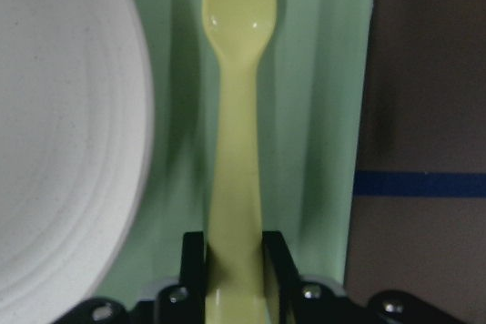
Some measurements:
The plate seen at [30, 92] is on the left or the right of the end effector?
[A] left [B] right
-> [A] left
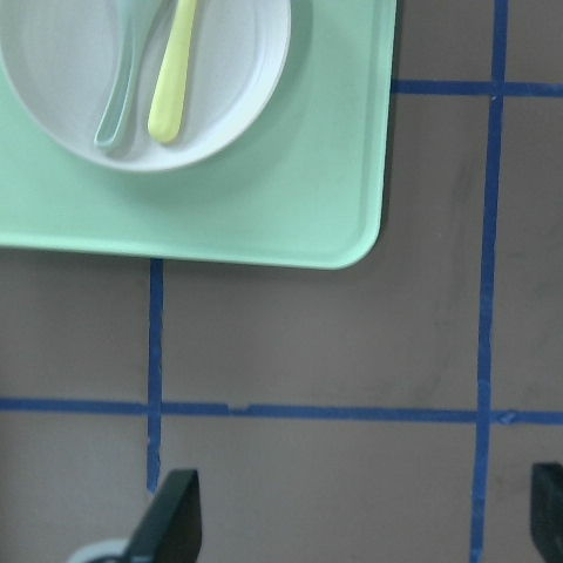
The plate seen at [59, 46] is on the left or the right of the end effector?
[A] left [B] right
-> [A] left
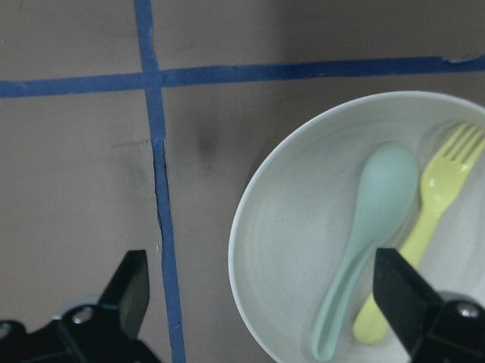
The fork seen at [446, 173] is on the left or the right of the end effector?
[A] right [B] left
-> [A] right
